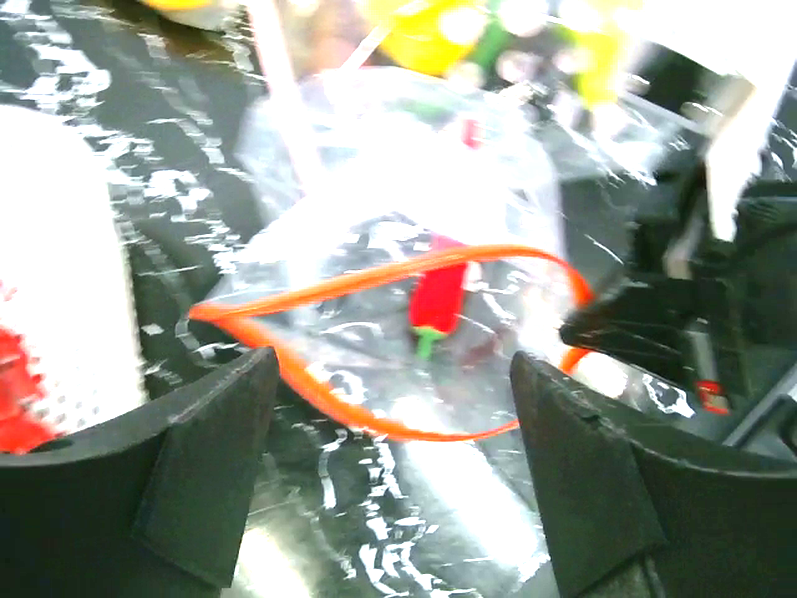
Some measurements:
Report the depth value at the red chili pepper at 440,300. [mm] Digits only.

330

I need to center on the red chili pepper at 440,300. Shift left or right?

right

